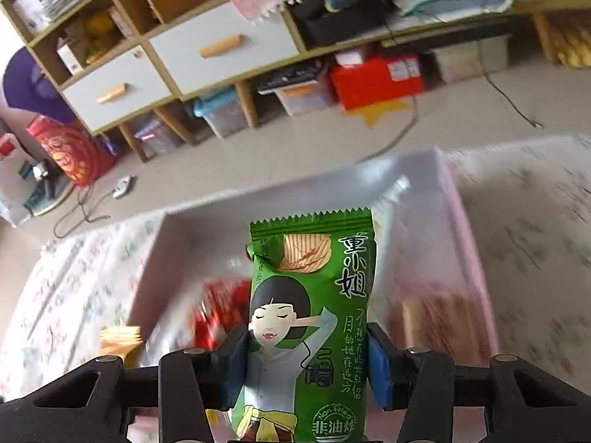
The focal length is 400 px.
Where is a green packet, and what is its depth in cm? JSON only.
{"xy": [304, 390], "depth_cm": 11.6}
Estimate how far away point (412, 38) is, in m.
0.845
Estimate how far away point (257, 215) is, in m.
0.350
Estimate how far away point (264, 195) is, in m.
0.334
